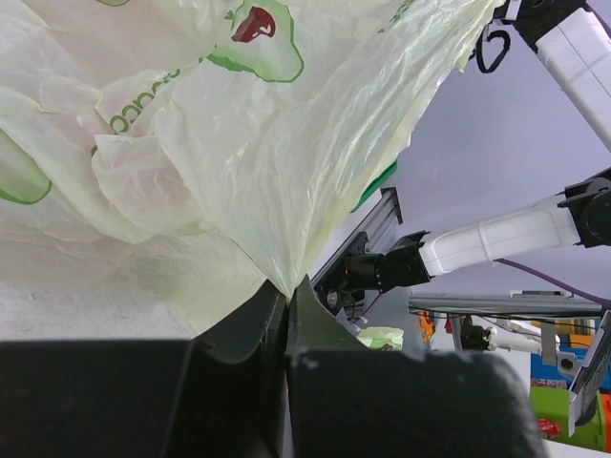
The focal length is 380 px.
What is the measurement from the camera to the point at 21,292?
25.4 cm

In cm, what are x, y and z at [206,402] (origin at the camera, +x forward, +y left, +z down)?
(4.1, 1.1, 1.8)

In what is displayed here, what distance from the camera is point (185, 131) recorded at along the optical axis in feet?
0.504

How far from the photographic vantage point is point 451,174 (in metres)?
0.795

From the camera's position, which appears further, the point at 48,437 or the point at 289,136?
the point at 289,136

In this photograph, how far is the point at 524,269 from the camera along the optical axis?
831mm

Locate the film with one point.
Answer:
[239, 143]

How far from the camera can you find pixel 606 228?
407mm

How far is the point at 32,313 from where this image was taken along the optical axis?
260 mm

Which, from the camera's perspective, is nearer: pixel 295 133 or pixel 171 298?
pixel 295 133

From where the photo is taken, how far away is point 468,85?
70.6 centimetres

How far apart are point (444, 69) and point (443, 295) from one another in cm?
86.5

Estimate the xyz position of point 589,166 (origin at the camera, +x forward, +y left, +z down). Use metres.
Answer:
(0.674, -0.520, -0.121)

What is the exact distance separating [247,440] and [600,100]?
49.3 centimetres

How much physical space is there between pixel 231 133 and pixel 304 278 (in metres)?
0.066

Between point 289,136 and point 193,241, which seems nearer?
point 289,136

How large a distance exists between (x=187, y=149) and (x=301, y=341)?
102 millimetres

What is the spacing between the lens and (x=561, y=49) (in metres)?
0.389
